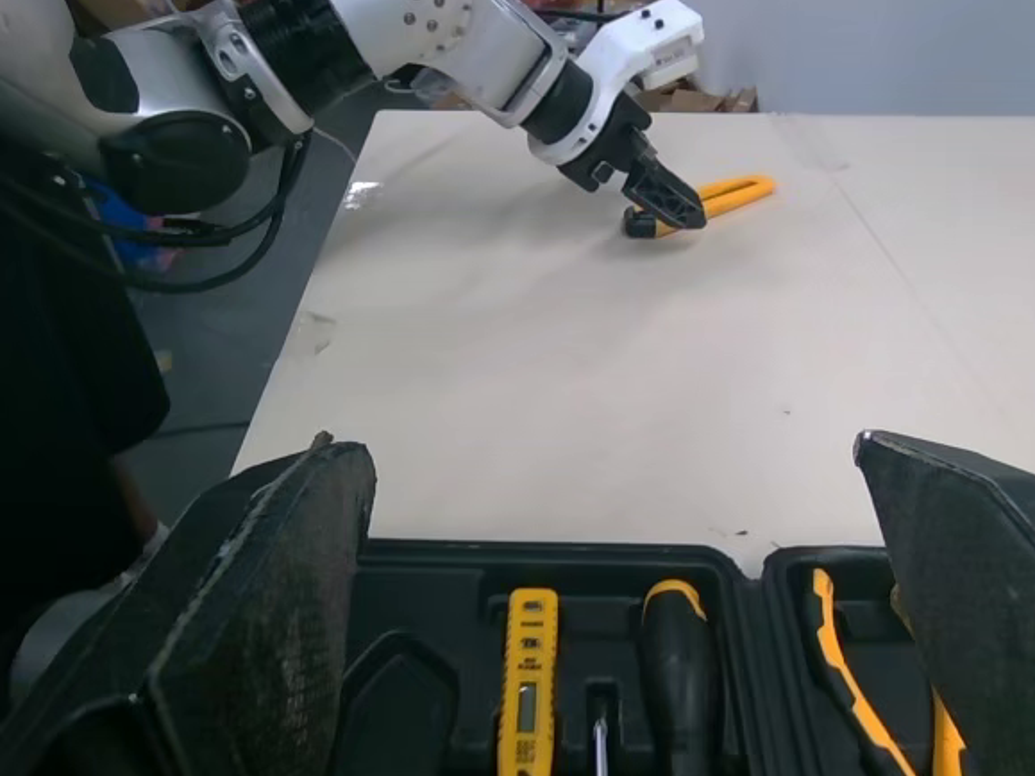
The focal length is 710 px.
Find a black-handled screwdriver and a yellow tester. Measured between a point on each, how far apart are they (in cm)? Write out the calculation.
Black-handled screwdriver: pixel (671, 671), depth ~ 23.5 cm
Yellow tester: pixel (531, 671), depth ~ 22.3 cm
Offset in the image plane ~ 4.6 cm
Depth offset = 23.5 - 22.3 = 1.2 cm
Distance = sqrt(offset in the image plane**2 + depth offset**2) = sqrt(4.6**2 + 1.2**2) = 4.8 cm
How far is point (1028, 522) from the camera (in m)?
0.067
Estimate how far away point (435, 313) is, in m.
0.415
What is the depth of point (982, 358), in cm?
40.2
